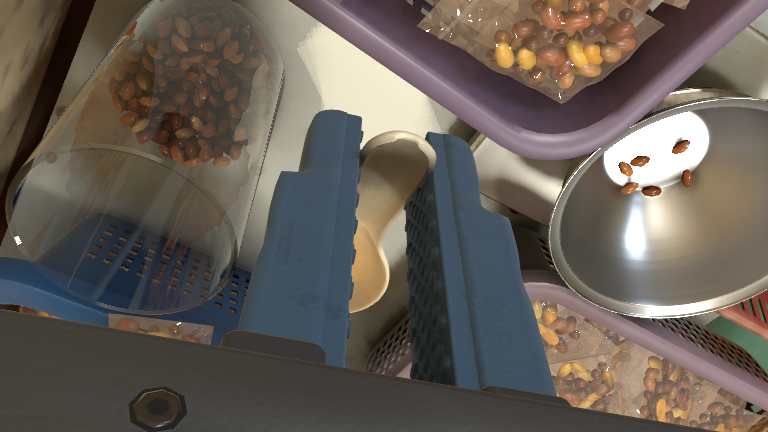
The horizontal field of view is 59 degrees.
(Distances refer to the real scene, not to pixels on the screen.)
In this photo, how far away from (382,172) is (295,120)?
318mm

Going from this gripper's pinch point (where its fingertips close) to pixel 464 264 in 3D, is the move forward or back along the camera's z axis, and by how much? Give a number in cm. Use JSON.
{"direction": "back", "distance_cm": 4.4}

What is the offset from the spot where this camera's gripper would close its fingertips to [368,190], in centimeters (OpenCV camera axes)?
(-0.4, 0.6, 0.3)

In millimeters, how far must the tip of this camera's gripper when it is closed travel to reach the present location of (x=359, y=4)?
158

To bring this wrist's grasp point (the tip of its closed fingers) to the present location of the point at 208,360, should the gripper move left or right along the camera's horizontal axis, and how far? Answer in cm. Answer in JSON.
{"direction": "left", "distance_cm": 1.7}

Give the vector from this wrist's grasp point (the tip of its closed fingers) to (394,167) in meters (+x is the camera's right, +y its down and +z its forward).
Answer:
(0.002, 0.002, -0.013)

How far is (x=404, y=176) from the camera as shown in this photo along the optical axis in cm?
14.1

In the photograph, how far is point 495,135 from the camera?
1.049 feet

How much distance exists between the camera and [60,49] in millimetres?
499

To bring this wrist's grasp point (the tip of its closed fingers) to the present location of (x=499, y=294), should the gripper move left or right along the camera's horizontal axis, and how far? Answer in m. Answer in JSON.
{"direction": "right", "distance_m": 0.018}

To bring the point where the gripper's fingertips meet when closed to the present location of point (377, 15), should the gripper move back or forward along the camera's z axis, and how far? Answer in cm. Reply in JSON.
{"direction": "forward", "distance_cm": 14.1}

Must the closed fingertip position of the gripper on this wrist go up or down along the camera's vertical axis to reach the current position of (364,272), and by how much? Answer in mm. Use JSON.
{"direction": "down", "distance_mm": 34}

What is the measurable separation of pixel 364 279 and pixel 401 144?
0.457 ft

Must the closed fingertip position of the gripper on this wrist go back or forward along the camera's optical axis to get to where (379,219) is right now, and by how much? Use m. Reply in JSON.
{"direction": "forward", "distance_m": 0.024}

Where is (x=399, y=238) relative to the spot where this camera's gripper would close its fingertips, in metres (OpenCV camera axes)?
(0.012, 0.029, 0.363)

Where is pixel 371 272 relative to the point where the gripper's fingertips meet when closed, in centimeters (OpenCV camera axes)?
(-0.5, 3.3, 10.0)

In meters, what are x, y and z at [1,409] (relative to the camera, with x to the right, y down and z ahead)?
(-0.031, 0.016, 0.054)

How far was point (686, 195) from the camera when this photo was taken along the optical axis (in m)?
0.423

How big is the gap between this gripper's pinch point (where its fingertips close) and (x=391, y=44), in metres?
0.153
